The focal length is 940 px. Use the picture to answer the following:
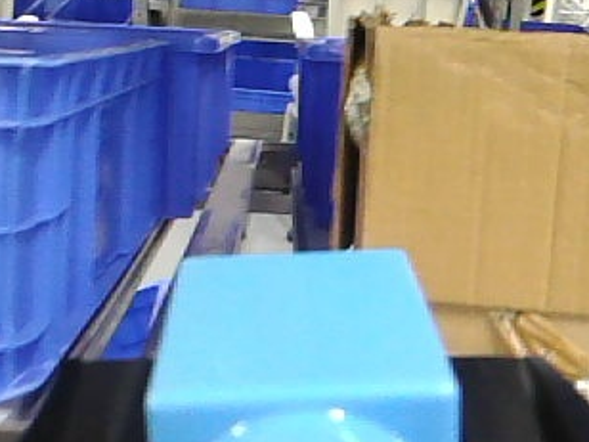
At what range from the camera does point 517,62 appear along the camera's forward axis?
0.503 m

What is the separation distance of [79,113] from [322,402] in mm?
452

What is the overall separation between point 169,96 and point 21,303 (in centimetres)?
40.9

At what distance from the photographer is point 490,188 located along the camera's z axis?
517 mm

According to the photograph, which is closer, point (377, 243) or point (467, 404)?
point (467, 404)

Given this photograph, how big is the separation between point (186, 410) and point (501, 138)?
1.454 ft

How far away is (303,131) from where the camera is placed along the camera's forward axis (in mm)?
899

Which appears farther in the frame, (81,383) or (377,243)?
(377,243)

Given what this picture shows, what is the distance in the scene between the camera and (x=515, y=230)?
52.0cm

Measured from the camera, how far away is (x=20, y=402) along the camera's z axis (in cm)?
46.2

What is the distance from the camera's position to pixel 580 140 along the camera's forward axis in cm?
50.6

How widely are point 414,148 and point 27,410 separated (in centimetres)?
24.0

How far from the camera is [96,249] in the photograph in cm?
58.8

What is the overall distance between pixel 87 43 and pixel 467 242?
1.432 ft

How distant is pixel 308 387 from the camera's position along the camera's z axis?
0.296ft

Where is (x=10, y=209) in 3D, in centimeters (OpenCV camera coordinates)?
(-13.2, -0.6, 44.2)

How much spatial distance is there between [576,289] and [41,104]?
0.300 meters

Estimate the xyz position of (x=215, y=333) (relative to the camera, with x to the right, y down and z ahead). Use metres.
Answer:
(-0.008, 0.012, 0.100)

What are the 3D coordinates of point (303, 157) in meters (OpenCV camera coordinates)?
(0.008, -0.061, 0.911)

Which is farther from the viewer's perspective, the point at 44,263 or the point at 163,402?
the point at 44,263

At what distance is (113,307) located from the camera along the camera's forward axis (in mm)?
644
